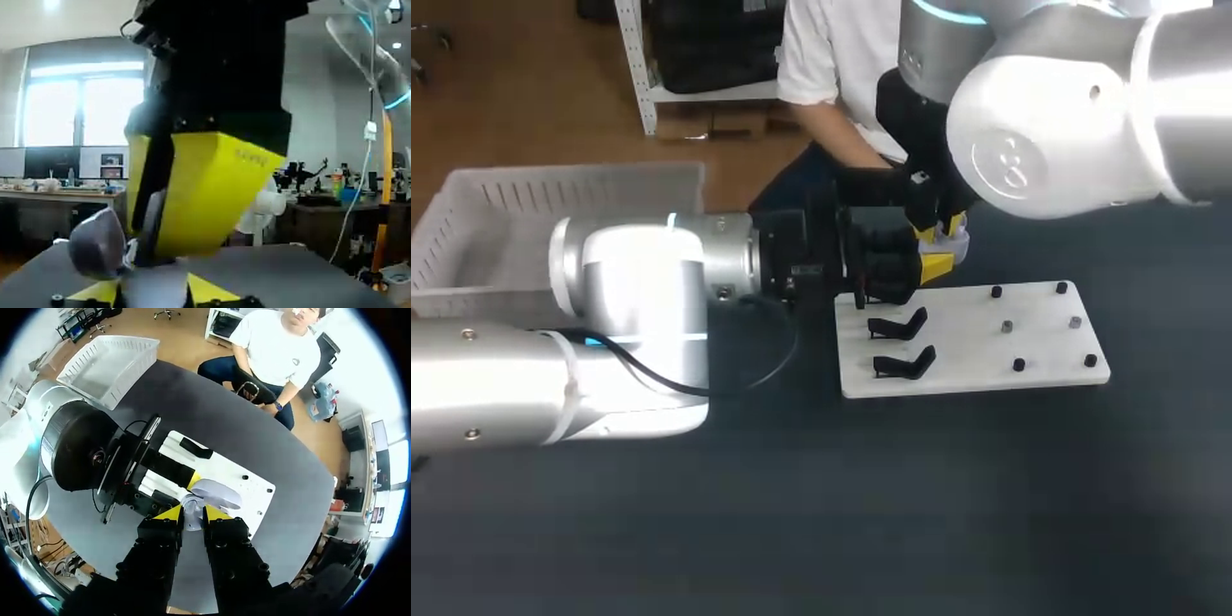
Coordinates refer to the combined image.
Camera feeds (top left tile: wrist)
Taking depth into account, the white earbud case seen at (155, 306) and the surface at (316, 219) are 1.55 m apart.
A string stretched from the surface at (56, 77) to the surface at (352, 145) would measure 3.80 m.
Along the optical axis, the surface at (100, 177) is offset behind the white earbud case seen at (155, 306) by 2.25 m.
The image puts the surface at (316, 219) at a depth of 1.43 m.
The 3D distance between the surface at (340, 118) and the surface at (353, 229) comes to 1.85 m.
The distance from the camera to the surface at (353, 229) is 1.57 m.
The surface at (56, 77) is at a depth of 2.75 m.
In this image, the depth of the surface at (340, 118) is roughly 3.00 m.
